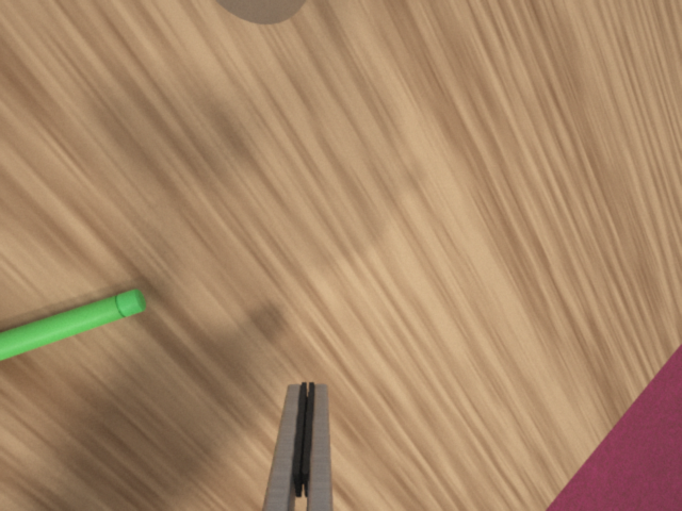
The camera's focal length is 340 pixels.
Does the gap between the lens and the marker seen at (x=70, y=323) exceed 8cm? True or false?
true
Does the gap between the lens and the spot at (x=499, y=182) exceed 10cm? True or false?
true
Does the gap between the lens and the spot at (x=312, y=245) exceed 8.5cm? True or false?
true
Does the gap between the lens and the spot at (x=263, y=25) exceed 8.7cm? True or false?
true
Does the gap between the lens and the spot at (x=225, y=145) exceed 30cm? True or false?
false
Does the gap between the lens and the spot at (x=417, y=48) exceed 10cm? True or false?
true
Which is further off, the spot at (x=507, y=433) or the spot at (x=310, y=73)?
the spot at (x=507, y=433)
